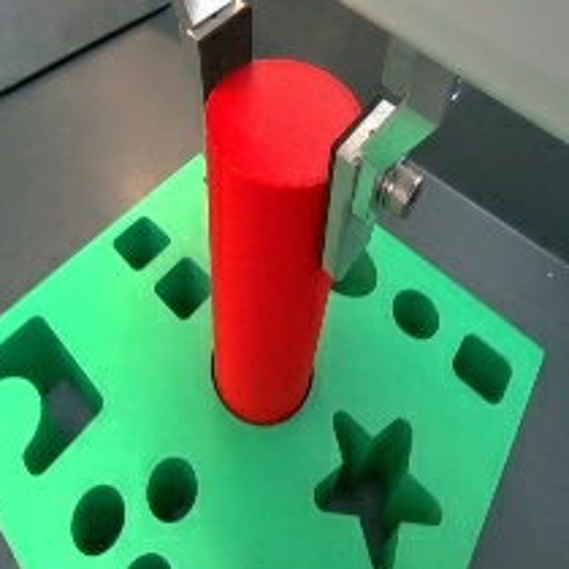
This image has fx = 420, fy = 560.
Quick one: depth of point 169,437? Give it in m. 0.185m
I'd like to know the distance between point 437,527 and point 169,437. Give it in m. 0.119m
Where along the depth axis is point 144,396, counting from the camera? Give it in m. 0.193m
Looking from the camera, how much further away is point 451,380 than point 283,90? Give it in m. 0.085m
